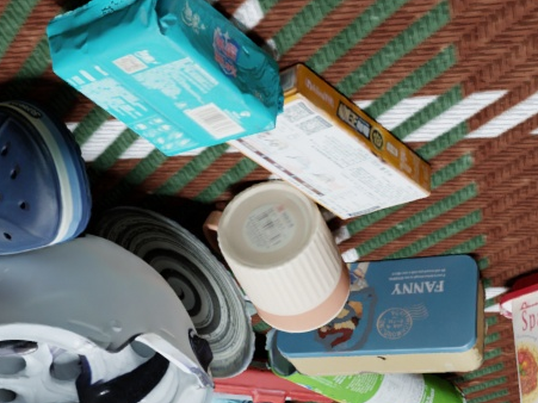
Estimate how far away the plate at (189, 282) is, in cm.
92.5
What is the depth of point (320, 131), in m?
0.73
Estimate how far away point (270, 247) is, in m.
0.82
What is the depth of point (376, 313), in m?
0.90
